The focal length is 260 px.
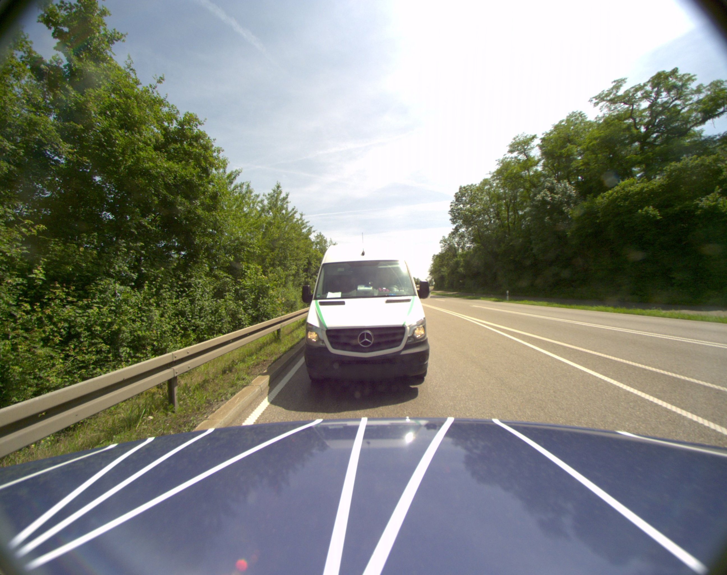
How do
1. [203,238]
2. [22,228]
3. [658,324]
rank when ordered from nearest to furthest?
1. [22,228]
2. [203,238]
3. [658,324]

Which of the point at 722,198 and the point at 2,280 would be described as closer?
the point at 2,280

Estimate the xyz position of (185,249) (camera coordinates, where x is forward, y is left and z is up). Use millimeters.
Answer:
(7422, 5208, 1174)

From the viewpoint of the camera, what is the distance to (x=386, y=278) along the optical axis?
18.9 feet

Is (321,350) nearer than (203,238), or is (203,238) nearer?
(321,350)

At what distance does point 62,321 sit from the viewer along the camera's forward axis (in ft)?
13.3

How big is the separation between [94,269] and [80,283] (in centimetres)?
46

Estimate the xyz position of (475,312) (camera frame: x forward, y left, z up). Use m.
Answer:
(15.32, -6.63, -1.30)

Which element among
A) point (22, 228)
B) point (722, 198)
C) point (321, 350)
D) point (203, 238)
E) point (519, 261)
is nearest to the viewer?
point (321, 350)

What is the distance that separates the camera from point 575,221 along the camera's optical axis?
21.4 m

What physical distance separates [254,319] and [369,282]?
6.04 meters

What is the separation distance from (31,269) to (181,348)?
3012 mm

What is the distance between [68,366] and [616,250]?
2957 centimetres

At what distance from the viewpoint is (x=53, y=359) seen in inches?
154

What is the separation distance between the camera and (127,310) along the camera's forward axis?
15.4ft

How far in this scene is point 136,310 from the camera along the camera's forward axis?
5309 millimetres

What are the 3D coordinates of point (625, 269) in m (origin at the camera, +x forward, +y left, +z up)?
(20.08, -20.51, 1.66)

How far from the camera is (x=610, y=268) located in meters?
21.1

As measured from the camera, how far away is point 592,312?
13.0 metres

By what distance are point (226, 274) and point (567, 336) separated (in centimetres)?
1221

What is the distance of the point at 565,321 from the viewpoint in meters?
10.6

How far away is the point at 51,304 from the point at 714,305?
1035 inches

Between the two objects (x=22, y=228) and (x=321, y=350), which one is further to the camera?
(x=22, y=228)
